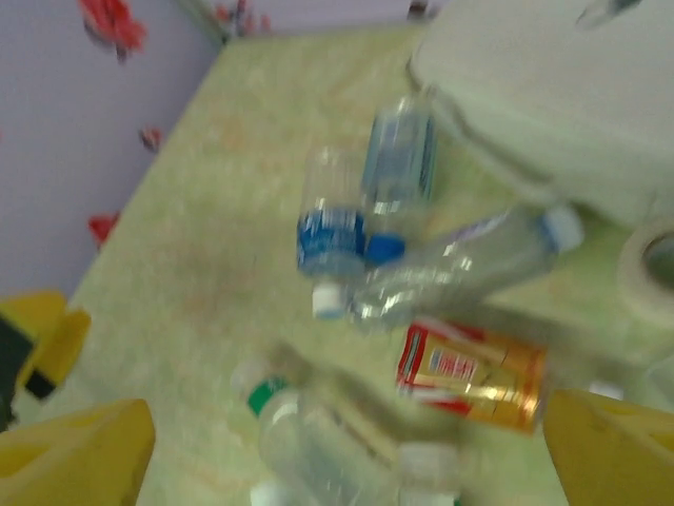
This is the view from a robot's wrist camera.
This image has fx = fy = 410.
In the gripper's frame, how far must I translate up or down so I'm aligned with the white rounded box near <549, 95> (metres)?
Up 0.054 m
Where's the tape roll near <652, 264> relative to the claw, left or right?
Right
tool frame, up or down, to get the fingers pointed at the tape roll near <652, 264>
Down
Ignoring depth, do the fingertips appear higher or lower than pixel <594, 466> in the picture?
Higher
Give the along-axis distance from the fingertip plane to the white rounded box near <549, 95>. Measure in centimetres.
Approximately 22.4 cm
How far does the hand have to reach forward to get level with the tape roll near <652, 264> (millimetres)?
Approximately 164 mm
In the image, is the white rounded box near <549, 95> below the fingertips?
No
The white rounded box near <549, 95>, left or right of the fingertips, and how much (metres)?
Right 0.139 m
